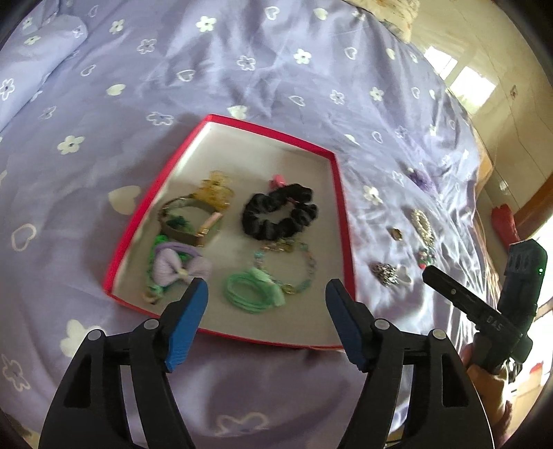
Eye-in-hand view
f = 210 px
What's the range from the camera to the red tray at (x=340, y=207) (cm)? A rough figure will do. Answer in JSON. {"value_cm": 26}
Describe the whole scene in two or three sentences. A tray with a red rim and a pale inside rests on a lilac flower-print bedspread and holds a black braided band, a green scrunchie-like item, a lilac one and several bracelets. More small accessories lie on the bedspread to the right of the tray. Black gripper parts with blue tips reach in from the bottom, and a hand holds a black object at the right edge.
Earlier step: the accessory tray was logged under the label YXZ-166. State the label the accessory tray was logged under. YXZ-166
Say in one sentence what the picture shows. A red-rimmed tray holding bracelets, hair ties and other small accessories sits on a flower-print bedspread, with more small items lying to its right.
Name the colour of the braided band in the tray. Black
